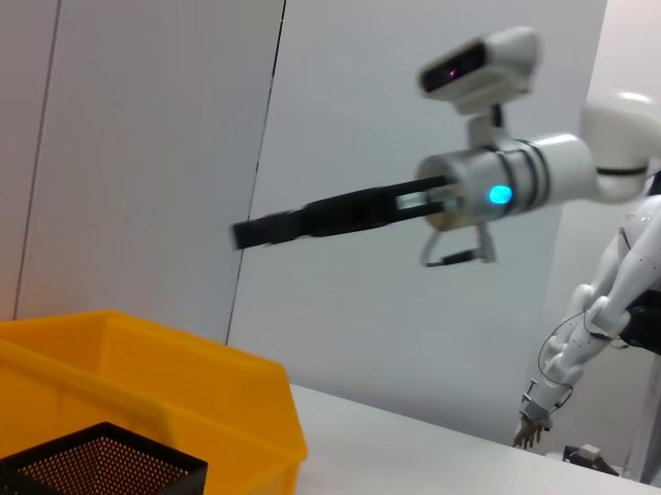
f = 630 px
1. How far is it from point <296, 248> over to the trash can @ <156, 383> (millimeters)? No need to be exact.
357mm
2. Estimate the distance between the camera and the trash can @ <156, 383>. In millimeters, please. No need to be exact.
531mm
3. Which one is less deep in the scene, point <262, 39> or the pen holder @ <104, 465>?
the pen holder @ <104, 465>
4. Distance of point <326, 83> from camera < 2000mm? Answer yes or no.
yes
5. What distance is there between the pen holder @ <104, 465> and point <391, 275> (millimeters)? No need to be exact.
525mm
